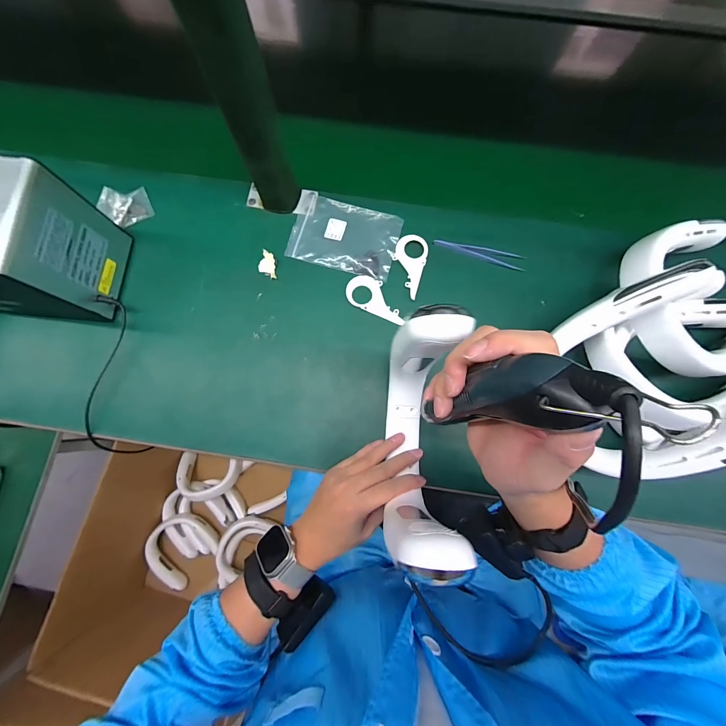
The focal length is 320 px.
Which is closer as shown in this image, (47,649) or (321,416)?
(321,416)

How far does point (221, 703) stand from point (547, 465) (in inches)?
14.98

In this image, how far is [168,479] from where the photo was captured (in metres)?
1.038

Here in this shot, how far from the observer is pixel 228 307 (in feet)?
1.474

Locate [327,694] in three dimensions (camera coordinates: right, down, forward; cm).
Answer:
(-2.8, 26.3, 25.7)

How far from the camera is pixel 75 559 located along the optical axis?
0.743 metres

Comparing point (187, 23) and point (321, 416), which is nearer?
point (187, 23)

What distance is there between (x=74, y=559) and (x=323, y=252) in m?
0.902

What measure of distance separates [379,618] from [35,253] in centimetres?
51.9

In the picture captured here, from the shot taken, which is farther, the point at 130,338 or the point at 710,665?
the point at 130,338

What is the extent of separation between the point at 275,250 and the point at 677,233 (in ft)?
1.657

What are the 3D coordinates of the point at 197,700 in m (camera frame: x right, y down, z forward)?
(-0.151, 0.309, 0.296)

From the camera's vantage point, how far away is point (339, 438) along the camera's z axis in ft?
1.336

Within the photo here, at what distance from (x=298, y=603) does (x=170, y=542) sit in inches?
36.74

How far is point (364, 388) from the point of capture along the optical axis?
41.9cm

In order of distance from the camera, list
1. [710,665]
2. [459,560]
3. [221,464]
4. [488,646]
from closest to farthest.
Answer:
[459,560] < [710,665] < [488,646] < [221,464]

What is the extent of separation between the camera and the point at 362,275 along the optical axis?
448 millimetres

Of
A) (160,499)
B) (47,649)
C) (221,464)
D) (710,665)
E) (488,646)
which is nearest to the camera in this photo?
(710,665)

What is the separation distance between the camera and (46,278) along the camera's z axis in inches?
13.75

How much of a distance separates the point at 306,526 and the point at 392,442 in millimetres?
133

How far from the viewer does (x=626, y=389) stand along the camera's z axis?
0.118 meters

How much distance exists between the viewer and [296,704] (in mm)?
255

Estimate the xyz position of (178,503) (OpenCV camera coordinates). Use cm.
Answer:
(-61.3, 46.6, 107.6)
